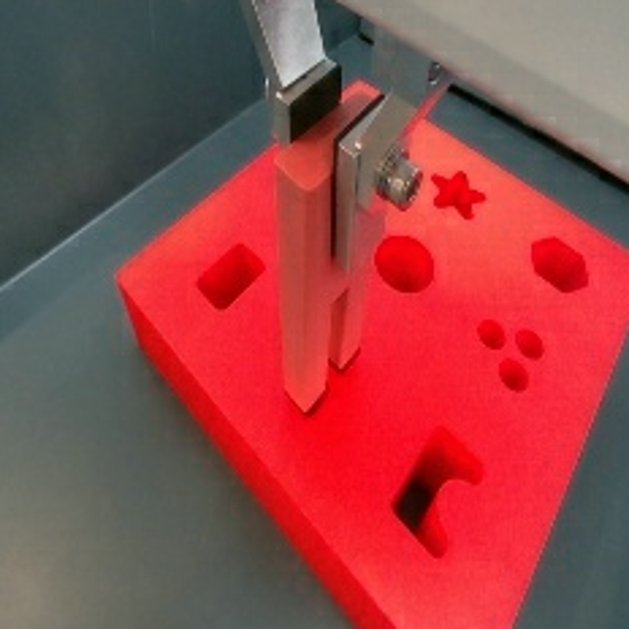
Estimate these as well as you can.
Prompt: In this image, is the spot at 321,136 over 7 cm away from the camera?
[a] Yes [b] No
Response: [a]

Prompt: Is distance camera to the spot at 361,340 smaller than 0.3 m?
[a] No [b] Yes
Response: [b]

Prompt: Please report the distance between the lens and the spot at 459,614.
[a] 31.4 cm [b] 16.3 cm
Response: [b]

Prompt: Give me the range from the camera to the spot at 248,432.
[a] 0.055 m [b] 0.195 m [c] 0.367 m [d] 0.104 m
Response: [b]

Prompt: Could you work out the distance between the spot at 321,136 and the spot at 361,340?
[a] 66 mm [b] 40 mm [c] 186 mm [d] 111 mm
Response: [d]

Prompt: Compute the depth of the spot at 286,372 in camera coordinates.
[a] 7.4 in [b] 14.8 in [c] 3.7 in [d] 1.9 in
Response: [a]

